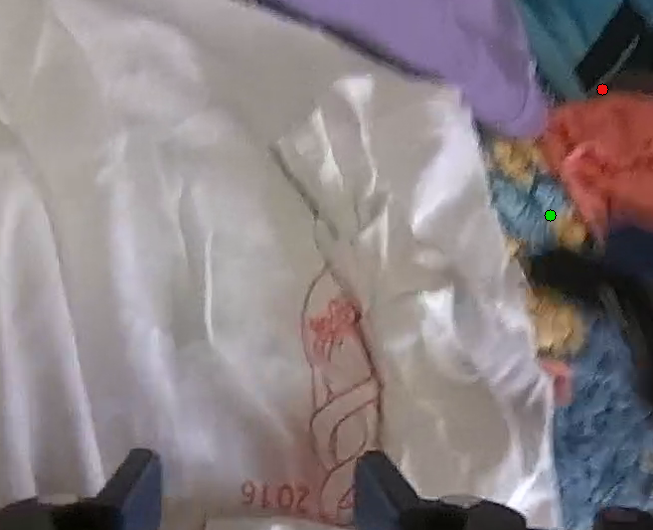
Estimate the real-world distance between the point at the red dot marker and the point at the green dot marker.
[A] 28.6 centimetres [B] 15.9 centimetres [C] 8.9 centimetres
[B]
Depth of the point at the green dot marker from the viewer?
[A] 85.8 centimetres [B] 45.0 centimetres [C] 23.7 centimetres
[B]
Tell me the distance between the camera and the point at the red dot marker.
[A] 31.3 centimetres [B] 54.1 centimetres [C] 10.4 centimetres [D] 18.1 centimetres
[B]
